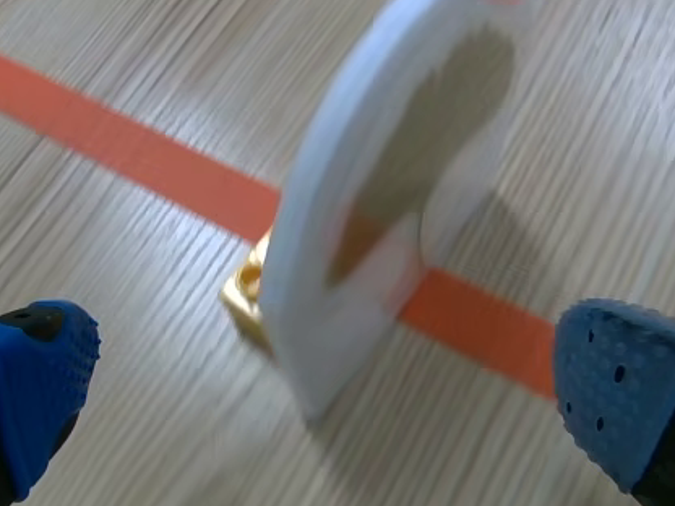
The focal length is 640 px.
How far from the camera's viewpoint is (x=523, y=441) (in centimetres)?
16.4

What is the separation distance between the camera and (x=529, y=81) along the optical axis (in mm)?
212

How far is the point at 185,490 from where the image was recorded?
0.525 ft

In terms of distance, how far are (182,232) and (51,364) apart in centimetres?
10.1

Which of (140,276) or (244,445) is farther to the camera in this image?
(140,276)

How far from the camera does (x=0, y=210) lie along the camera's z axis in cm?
19.9

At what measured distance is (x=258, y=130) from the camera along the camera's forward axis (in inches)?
8.19

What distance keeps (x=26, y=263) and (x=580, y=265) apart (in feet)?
0.537

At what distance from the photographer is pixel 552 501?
157 mm

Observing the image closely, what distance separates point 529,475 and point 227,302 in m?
0.092

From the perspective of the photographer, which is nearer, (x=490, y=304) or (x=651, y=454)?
(x=651, y=454)

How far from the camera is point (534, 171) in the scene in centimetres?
19.8

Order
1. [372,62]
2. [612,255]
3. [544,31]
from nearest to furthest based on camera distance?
[372,62]
[612,255]
[544,31]

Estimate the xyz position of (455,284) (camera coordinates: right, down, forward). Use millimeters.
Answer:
(33, 9, 183)

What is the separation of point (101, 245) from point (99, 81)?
6.4 centimetres

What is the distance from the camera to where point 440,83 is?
0.112 m

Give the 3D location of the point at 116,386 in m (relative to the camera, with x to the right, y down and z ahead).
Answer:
(-0.062, 0.038, 0.173)

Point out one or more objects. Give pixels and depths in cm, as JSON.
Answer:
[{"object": "card", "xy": [390, 177], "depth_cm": 11.5}]
